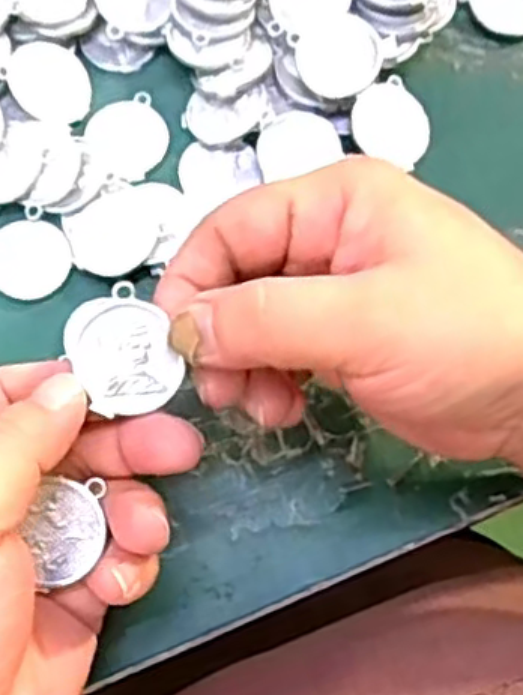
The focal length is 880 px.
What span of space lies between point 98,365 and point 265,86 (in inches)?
5.73

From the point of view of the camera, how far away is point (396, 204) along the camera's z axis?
0.23 m

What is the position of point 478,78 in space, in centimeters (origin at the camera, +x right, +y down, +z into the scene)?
(7.8, -9.5, 35.0)

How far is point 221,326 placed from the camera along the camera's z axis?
0.23 meters

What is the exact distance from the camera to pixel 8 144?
1.059ft

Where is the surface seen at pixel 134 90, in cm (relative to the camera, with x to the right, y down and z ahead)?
(-4.7, -9.1, 34.2)

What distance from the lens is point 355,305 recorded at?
21.6cm

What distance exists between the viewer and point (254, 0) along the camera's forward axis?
1.123 feet

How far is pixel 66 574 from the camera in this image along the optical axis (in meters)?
0.23

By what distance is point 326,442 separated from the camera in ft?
0.96

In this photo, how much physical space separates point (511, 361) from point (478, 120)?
14.9cm

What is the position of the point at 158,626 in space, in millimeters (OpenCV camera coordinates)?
(-33, 89, 270)

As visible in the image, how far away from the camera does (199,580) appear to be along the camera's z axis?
0.908 feet

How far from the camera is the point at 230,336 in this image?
0.23 meters

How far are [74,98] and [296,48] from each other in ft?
0.27
